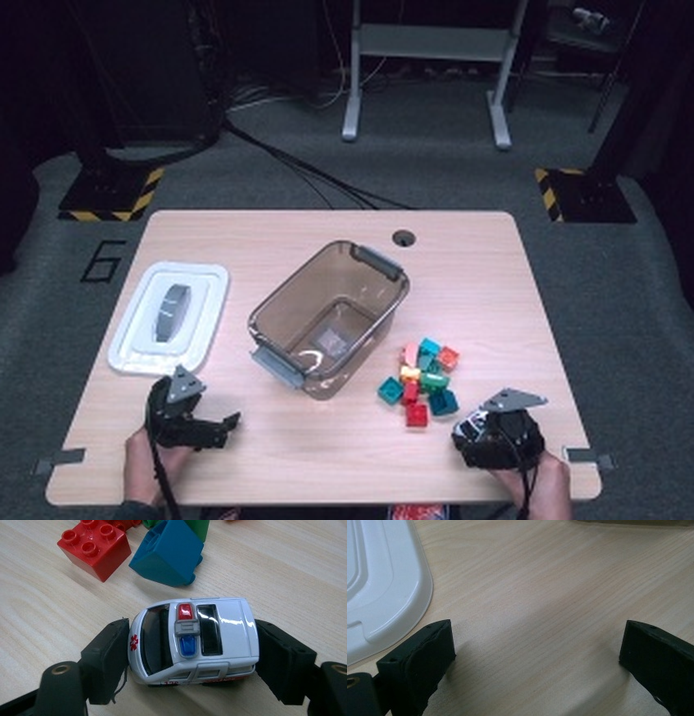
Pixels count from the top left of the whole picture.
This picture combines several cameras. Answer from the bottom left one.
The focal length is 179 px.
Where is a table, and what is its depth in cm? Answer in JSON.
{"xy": [50, 618], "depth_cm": 11.4}
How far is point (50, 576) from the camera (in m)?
0.13
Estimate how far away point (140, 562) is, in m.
0.11
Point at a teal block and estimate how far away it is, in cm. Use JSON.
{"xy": [167, 554], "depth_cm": 9.9}
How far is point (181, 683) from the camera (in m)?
0.08
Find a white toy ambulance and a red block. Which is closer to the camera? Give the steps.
White toy ambulance: at (194, 640), depth ≈ 6.7 cm
Red block: at (96, 547), depth ≈ 10.5 cm
Comparison: 6.7 < 10.5
Answer: white toy ambulance
